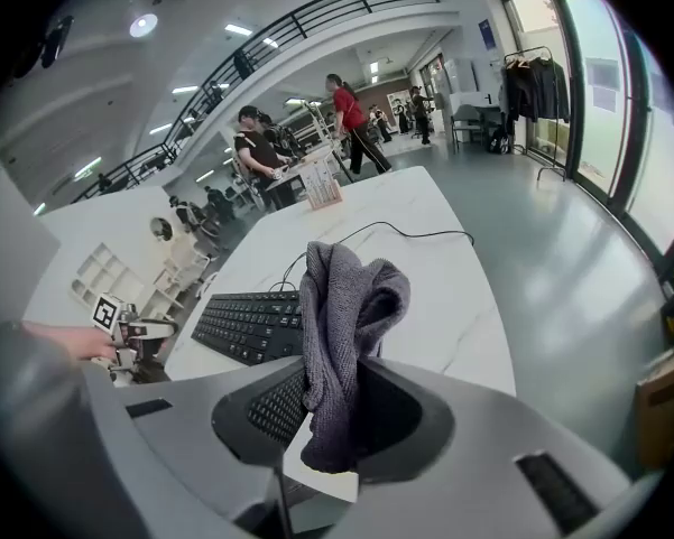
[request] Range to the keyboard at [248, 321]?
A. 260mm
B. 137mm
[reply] A
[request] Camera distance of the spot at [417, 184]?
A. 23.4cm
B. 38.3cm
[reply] B
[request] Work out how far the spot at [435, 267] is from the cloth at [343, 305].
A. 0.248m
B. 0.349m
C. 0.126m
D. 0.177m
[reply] D
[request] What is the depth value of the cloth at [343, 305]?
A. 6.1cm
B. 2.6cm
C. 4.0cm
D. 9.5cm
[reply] D
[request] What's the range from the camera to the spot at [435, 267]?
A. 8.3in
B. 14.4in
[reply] A
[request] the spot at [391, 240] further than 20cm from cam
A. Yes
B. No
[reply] A
